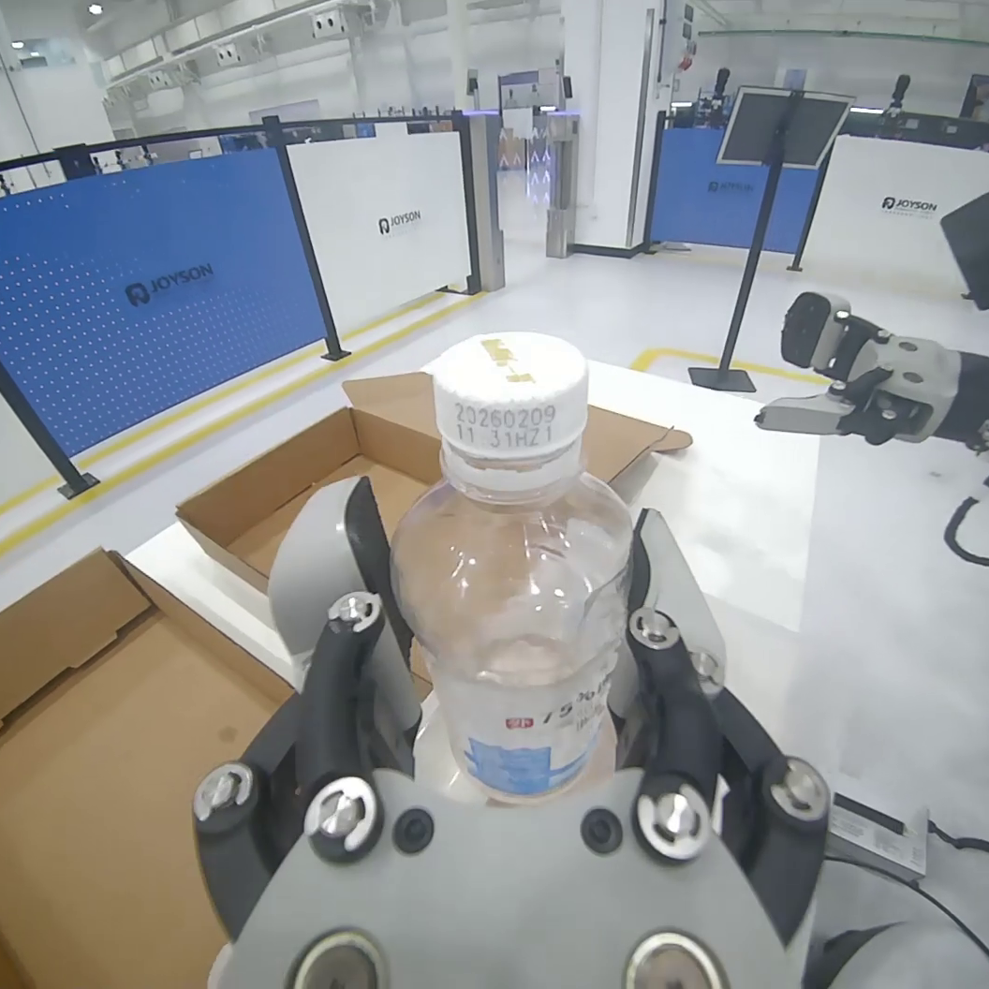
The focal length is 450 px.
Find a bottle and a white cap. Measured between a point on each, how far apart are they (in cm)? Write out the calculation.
Bottle: at (509, 561), depth ≈ 10.2 cm
White cap: at (509, 396), depth ≈ 8.4 cm
Offset across the image ≈ 3.3 cm
Depth offset = 10.2 − 8.4 = 1.8 cm
Distance = √(offset across the image² + depth offset²) = √(3.3² + 1.8²) = 3.8 cm
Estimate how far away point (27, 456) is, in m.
1.655
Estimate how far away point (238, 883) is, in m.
0.061
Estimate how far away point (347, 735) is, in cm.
7.4
